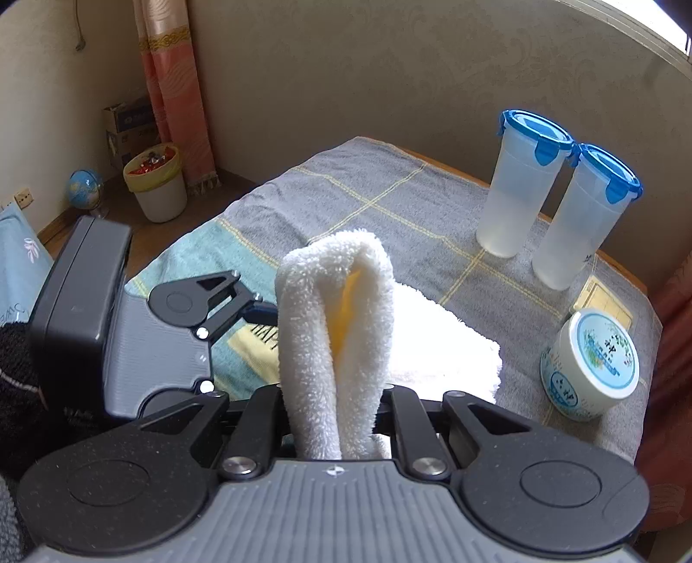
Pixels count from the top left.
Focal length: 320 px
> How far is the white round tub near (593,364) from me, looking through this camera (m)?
Roughly 0.202 m from the viewpoint.
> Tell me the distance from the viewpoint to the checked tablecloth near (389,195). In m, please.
0.424 m or so.
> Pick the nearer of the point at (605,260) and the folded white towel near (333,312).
The folded white towel near (333,312) sits closer.
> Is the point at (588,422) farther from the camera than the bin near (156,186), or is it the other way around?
The bin near (156,186) is the farther one.
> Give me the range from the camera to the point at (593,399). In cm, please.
Somewhere near 19.6 cm.
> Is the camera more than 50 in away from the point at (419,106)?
No
